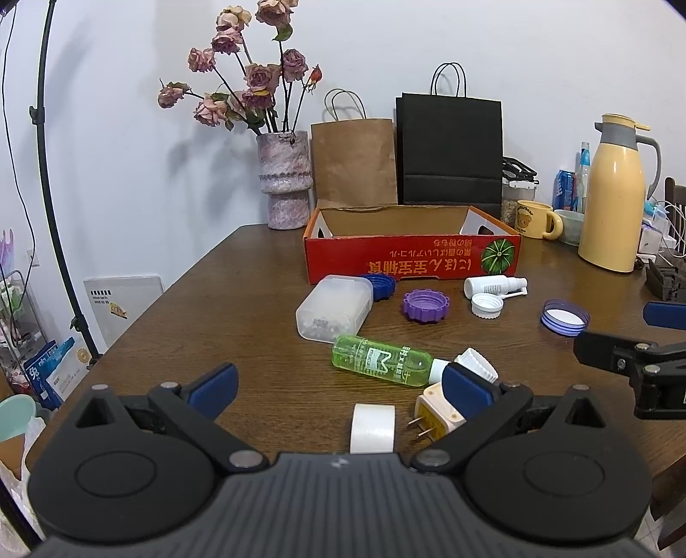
The camera is separated from the spot at <491, 253> by 45 centimetres.
The spot at <311, 401> is at a depth of 26 centimetres.
The spot at <101, 281> and the spot at <310, 285> sit about 102 centimetres from each other.
The spot at <101, 281> is at a depth of 99 centimetres.
Looking through the camera, the spot at <424, 546> is about 4 centimetres away.
